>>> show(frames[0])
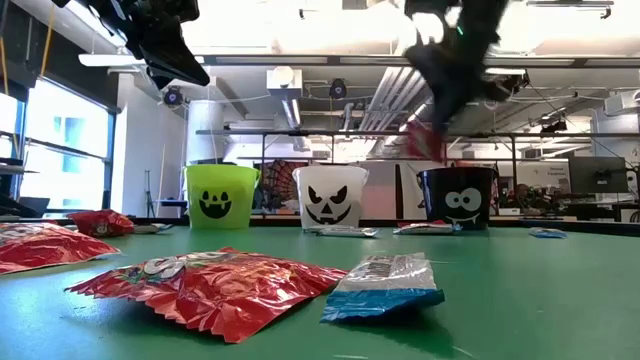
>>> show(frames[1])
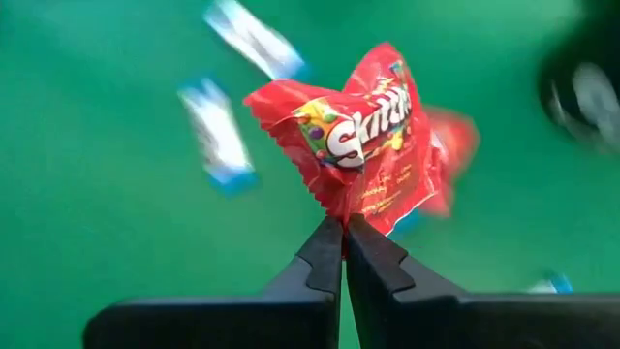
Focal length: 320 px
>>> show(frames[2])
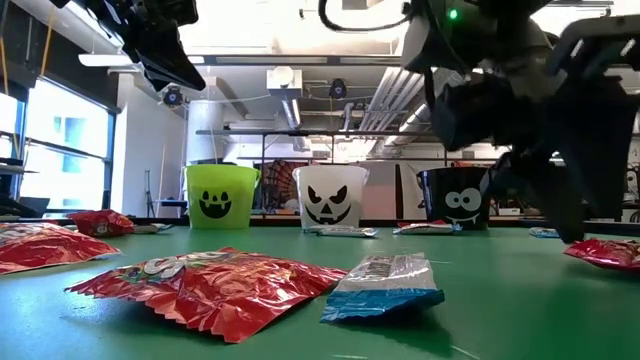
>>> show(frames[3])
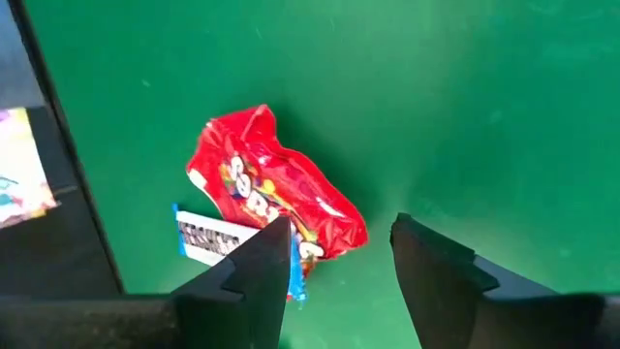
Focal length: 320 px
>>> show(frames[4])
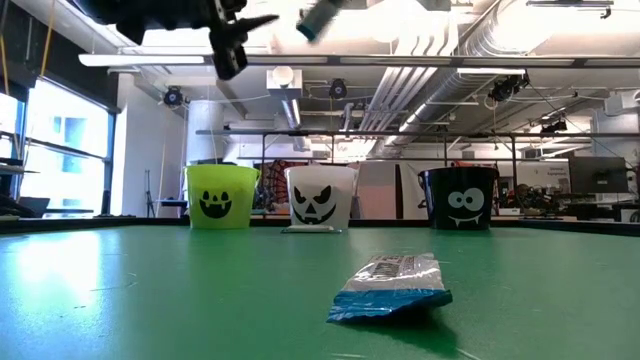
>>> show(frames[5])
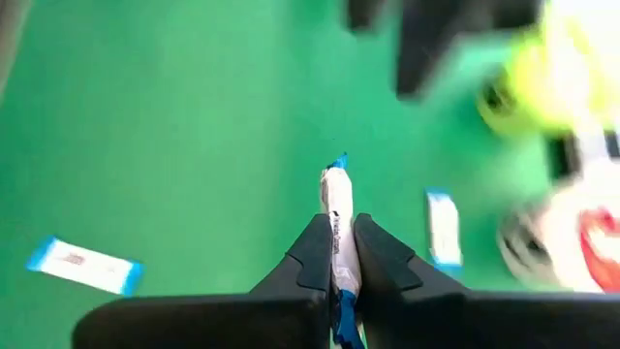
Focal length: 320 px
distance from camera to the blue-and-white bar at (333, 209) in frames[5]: 10.3 centimeters
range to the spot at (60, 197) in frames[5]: 32.9 centimeters
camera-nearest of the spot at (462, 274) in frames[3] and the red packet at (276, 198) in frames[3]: the spot at (462, 274) in frames[3]
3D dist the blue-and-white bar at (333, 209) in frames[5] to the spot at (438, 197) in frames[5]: 34.4 centimeters
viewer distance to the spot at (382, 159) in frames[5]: 40.9 centimeters
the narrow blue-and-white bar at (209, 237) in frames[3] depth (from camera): 16.5 centimeters
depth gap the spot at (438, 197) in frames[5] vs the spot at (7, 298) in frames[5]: 11.0 centimeters
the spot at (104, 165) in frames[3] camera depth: 20.9 centimeters
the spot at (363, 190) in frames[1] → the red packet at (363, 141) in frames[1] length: 1.8 centimeters
